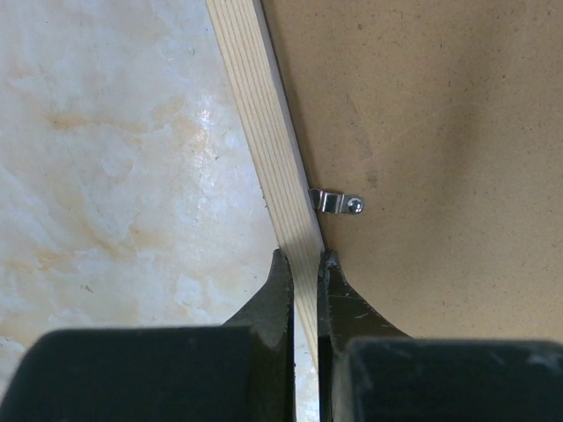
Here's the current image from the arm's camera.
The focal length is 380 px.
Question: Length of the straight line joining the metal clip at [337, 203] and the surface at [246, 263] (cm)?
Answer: 5.0cm

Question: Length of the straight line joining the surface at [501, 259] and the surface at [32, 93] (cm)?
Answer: 20.2cm

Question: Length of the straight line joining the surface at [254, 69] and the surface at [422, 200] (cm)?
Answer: 7.8cm

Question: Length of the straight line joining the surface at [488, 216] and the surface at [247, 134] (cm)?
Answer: 9.5cm

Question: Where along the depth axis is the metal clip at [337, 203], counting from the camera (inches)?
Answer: 5.9in

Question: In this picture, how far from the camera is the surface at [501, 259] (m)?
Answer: 0.143m

